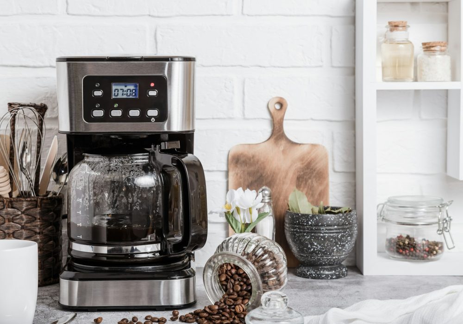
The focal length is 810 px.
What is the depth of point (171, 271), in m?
1.098
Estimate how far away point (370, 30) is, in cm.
124.6
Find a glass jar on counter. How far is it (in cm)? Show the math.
Position in the image: (245, 268)
Opposite edges: (203, 277), (285, 258)
Span in the image = sqrt((285 - 203)^2 + (277 - 258)^2) = 84 px
Physical span: about 11.6 cm
Depth = focal length * physical span / span in the image = 810 * 11.6 / 84 = 111.9 cm
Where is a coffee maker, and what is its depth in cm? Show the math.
Position in the image: (130, 182)
Opposite edges: (127, 56), (134, 308)
Span in the image = sqrt((134 - 127)^2 + (308 - 56)^2) = 252 px
Physical span: about 34.3 cm
Depth = focal length * physical span / span in the image = 810 * 34.3 / 252 = 110.2 cm
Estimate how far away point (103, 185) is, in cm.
110.7
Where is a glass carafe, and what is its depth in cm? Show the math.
Position in the image: (115, 200)
Opposite edges: (67, 193), (160, 208)
Span in the image = sqrt((160 - 67)^2 + (208 - 193)^2) = 94 px
Physical span: about 12.9 cm
Depth = focal length * physical span / span in the image = 810 * 12.9 / 94 = 111.2 cm
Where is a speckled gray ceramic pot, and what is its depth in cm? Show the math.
Position in the image: (321, 242)
Opposite edges: (285, 213), (347, 269)
Span in the image = sqrt((347 - 285)^2 + (269 - 213)^2) = 84 px
Physical span: about 12.6 cm
Depth = focal length * physical span / span in the image = 810 * 12.6 / 84 = 121.5 cm
